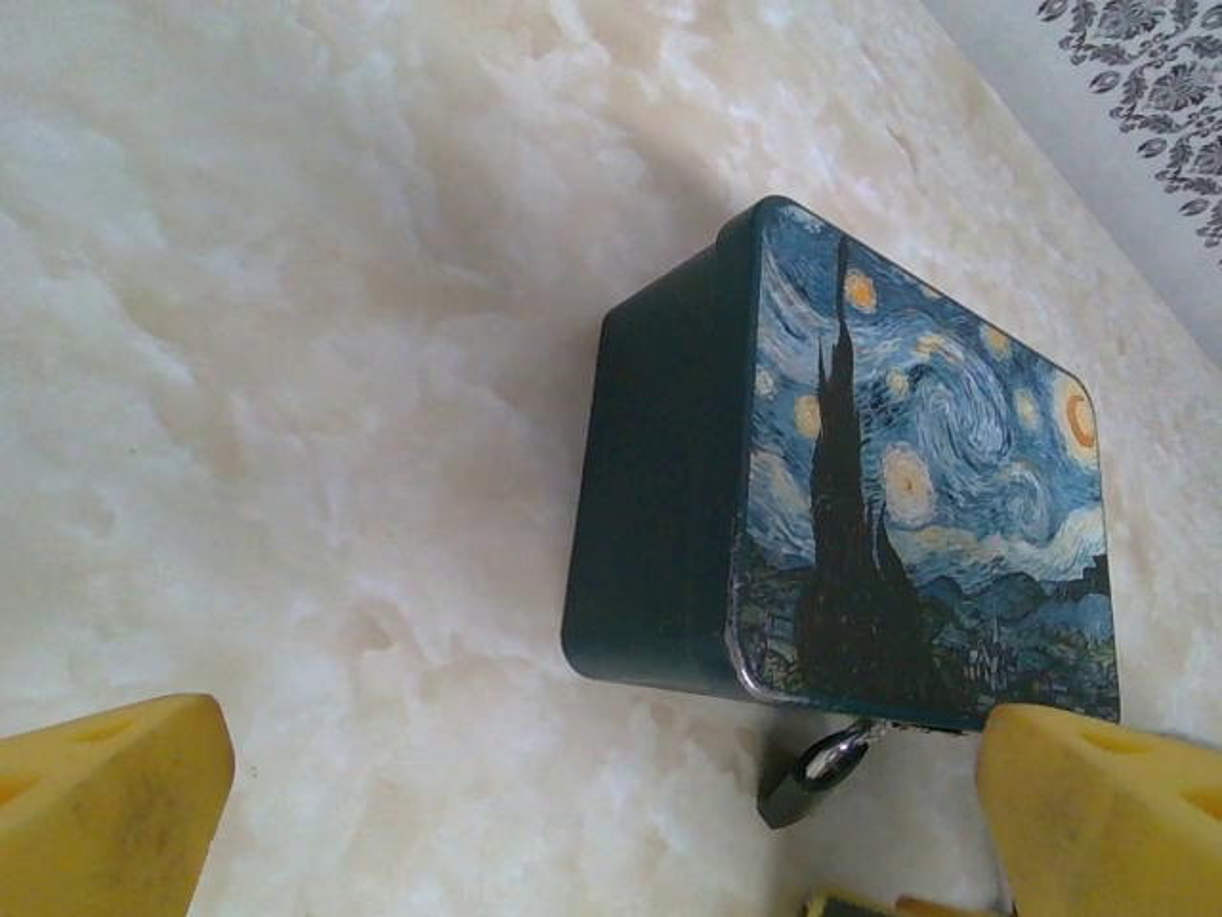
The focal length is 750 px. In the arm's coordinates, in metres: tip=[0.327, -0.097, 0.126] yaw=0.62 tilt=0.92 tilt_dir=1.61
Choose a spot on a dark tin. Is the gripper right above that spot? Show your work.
Dark tin: at (842, 505)
Spot straight below the gripper: (334, 704)
Error right in the picture ≈ 0.096 m
Error up in the picture ≈ 0.049 m
Picture right, in the arm's axes = (cos(yaw), sin(yaw)) = (cos(0.62), sin(0.62)) = (0.814, 0.581)
Picture up, in the arm's axes = (-sin(yaw), cos(yaw)) = (-0.581, 0.814)
Move = error right × picture right + error up × picture up = 0.096 × (0.814, 0.581) + 0.049 × (-0.581, 0.814) = (0.050, 0.096) m
Target = tip + move = (0.327, -0.097) + (0.050, 0.096) = (0.377, -0.001) m
Distance to move = √(0.050² + 0.096²) = 0.108 m
Lined up (within 0.02 m)? 0.108 ≥ 0.02, so no
